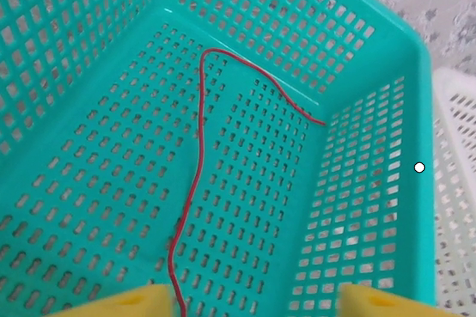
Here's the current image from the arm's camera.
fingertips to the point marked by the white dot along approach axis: 12.6 cm
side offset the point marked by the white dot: Right 10.5 cm
